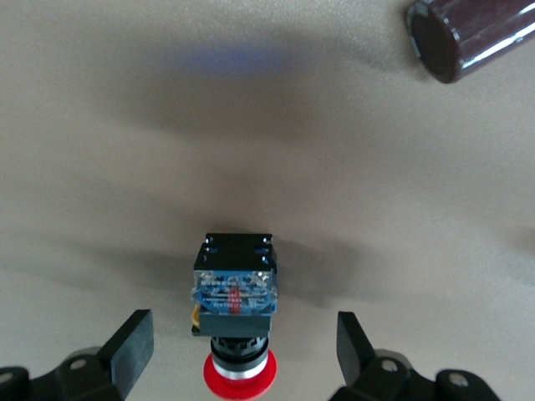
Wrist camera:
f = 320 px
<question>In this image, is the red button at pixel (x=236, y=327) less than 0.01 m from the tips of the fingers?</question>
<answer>nope</answer>
